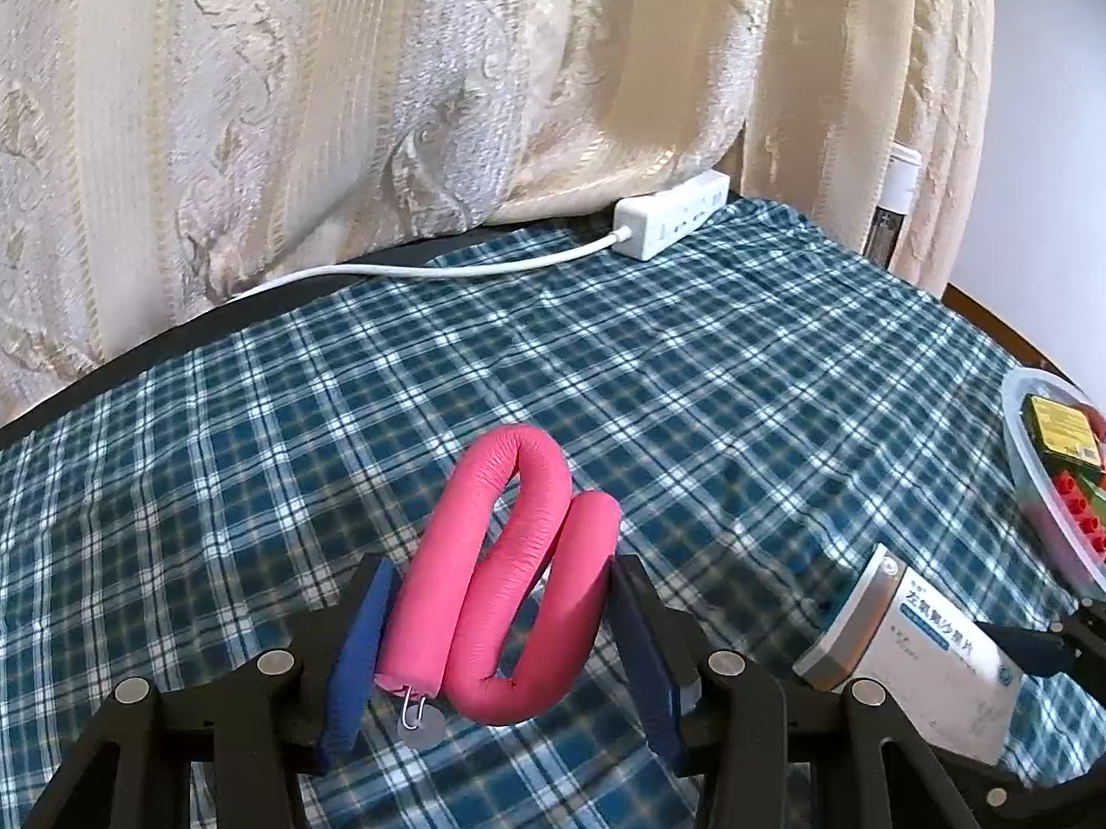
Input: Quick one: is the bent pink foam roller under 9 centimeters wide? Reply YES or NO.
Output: YES
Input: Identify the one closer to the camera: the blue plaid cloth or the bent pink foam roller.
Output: The bent pink foam roller
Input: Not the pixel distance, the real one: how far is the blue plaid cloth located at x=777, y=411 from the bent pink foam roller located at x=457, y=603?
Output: 21.5 centimeters
